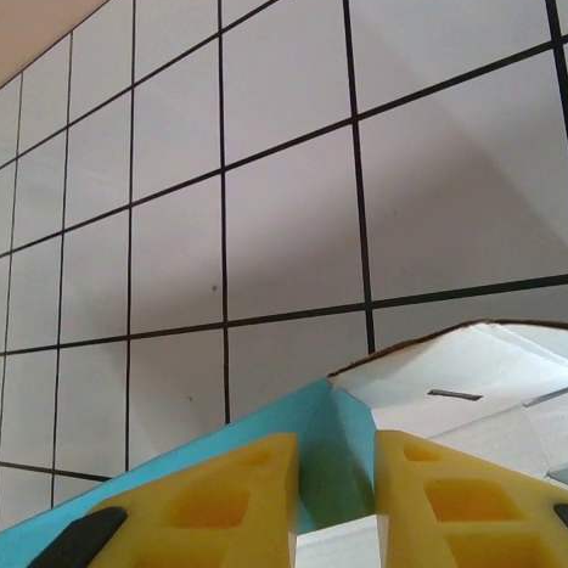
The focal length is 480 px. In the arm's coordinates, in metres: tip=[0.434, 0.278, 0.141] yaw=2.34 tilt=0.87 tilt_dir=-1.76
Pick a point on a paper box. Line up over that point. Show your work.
Paper box: pixel (513, 394)
Where the gripper would land: (511, 416)
Gap right in the image ≈ 0.004 m
Gap up in the image ≈ 0.009 m
Image right, in the arm's axes = (cos(yaw), sin(yaw)) = (cos(2.34), sin(2.34)) = (-0.696, 0.718)
Image up, in the arm's axes = (-sin(yaw), cos(yaw)) = (-0.718, -0.696)
Move = gap right * image right + gap up * image up = 0.004 * (-0.696, 0.718) + 0.009 * (-0.718, -0.696) = (-0.009, -0.003) m
Goal = tip + move = (0.434, 0.278) + (-0.009, -0.003) = (0.425, 0.275) m
Distance to move = sqrt((-0.009)^2 + (-0.003)^2) = 0.009 m
Already lined up (within 0.02 m)? 0.009 < 0.02, so yes
